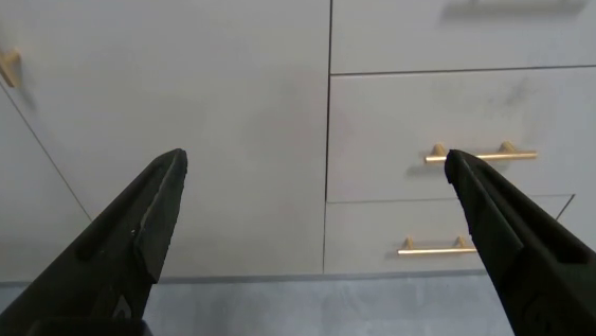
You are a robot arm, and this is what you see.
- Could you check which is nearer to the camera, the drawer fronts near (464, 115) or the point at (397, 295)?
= drawer fronts near (464, 115)
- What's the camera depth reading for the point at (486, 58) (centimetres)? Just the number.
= 38.7
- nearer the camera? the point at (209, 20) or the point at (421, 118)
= point at (209, 20)
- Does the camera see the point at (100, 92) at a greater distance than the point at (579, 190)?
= No.
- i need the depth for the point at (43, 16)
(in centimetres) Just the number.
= 34.6
